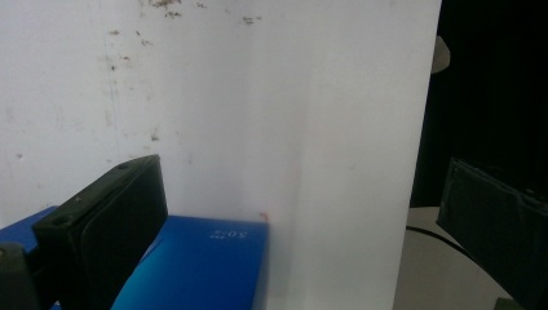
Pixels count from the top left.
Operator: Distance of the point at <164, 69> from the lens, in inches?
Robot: Close to 10.4 inches.
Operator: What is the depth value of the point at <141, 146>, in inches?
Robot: Its depth is about 11.2 inches.
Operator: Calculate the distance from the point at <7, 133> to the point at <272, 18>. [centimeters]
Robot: I'd say 29.9 centimeters.
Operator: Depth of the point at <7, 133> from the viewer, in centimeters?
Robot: About 29.3 centimeters.
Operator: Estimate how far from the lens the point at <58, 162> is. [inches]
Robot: It's about 11.7 inches away.
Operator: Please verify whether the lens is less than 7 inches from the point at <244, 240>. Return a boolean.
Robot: False
